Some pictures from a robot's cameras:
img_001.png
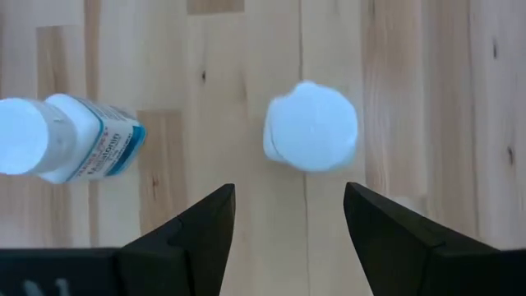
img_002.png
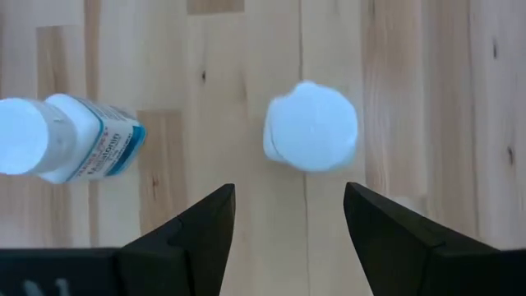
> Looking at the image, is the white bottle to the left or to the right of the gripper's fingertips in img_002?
Left.
